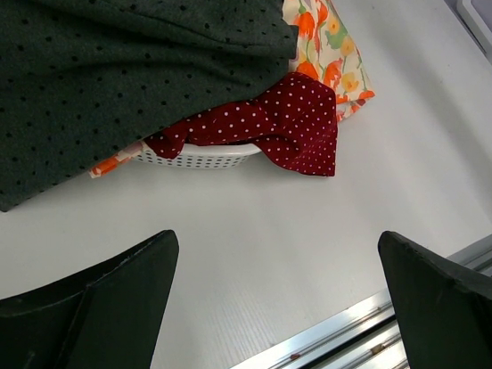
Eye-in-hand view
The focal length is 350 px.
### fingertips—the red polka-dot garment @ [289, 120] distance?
234 mm

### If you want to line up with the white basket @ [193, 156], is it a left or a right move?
left

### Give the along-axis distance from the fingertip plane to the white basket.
200 mm

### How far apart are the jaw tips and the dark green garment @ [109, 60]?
239 mm

